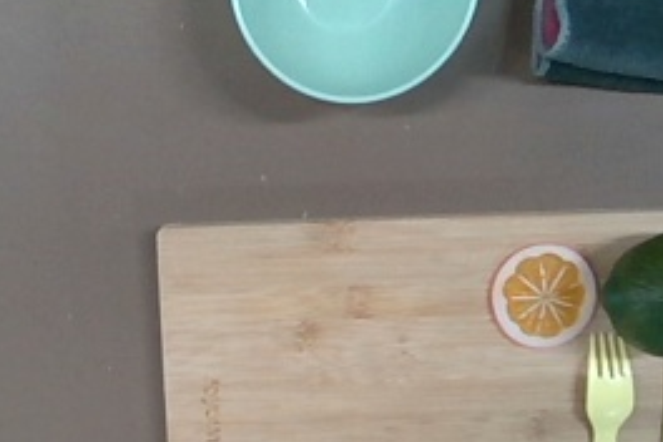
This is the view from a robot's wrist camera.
What's the actual width across the orange slice at pixel (541, 292)? Reply in plain English.
I'd put it at 5.8 cm.
How far off is the orange slice at pixel (541, 292) from whoever took this picture? Reply in plain English.
Somewhere near 53.4 cm.
